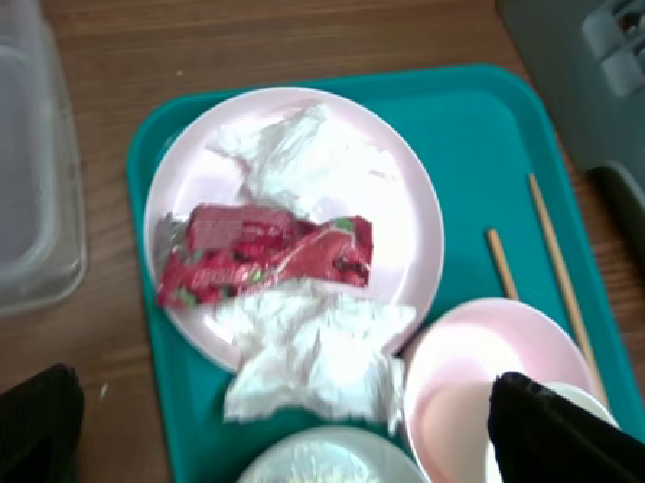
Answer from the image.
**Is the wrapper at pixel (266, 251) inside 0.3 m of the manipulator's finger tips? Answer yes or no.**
yes

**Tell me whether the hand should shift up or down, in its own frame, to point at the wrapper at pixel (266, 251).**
down

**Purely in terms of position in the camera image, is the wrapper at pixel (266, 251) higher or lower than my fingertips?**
higher

